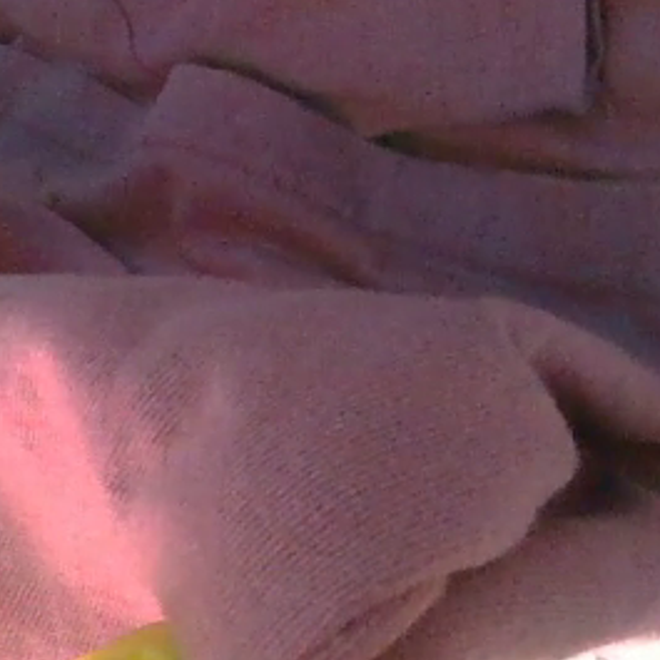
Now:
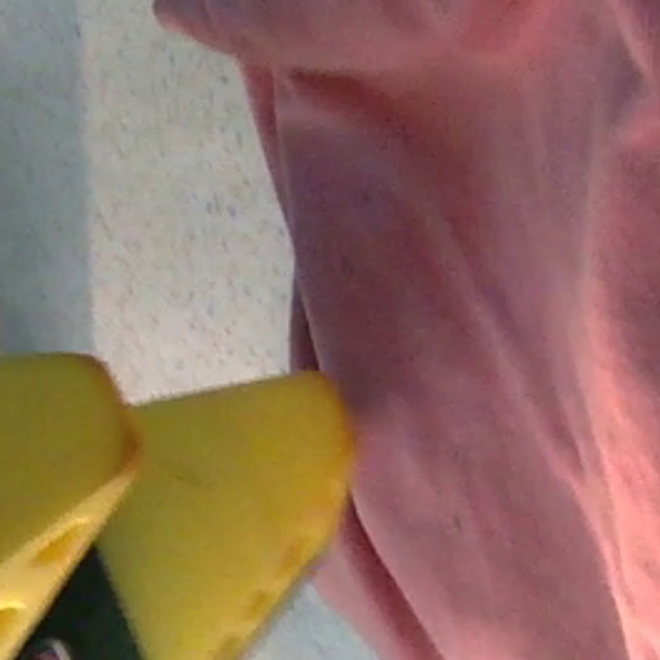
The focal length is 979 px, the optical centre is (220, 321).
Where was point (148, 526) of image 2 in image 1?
out of view
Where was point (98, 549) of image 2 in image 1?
out of view
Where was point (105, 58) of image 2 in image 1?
out of view
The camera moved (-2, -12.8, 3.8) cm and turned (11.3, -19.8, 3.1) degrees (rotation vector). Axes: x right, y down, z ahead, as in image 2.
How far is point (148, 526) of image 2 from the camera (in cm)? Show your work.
In image 1: out of view, so can't triangulate
Estimated depth ~ 17.3 cm
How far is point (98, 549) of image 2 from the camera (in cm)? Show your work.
In image 1: out of view, so can't triangulate
Estimated depth ~ 17.8 cm
